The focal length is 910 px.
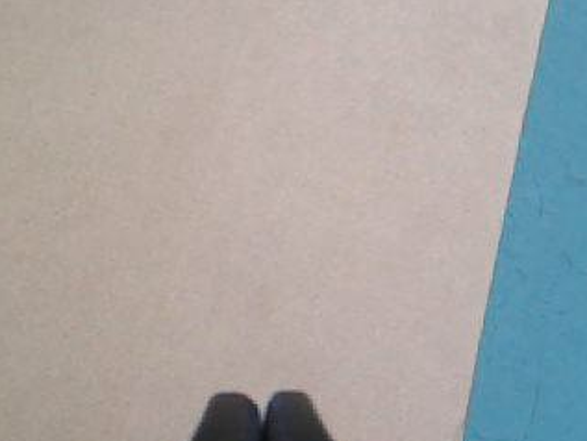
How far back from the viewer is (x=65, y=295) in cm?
28.4

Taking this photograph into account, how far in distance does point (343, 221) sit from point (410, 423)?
0.07m

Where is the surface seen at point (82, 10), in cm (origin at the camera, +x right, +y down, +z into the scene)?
(-7.3, -7.3, 31.4)

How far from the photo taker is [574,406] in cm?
29.8

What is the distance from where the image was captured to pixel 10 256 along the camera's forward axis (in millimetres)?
285

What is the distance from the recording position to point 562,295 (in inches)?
12.17

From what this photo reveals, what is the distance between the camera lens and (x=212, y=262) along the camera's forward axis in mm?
294

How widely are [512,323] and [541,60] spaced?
98 millimetres

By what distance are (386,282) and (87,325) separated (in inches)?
3.81

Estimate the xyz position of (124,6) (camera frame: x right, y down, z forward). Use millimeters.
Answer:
(-59, -75, 317)

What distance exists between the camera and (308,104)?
12.44 inches

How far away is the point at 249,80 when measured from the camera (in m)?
0.32

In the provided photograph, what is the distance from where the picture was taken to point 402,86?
0.32m

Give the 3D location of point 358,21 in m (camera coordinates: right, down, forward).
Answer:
(0.023, -0.071, 0.328)

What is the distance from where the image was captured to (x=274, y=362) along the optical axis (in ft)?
0.94

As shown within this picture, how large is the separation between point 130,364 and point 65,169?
6.7cm

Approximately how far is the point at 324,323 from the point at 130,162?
0.08 m
